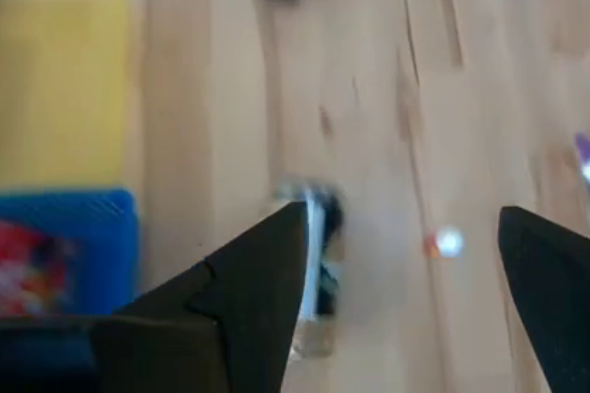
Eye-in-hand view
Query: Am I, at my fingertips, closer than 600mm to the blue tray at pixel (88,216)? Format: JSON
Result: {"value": true}
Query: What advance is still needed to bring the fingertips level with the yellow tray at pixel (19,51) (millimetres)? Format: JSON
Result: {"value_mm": 273}
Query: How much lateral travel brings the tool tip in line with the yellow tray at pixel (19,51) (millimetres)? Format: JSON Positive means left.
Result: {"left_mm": 291}
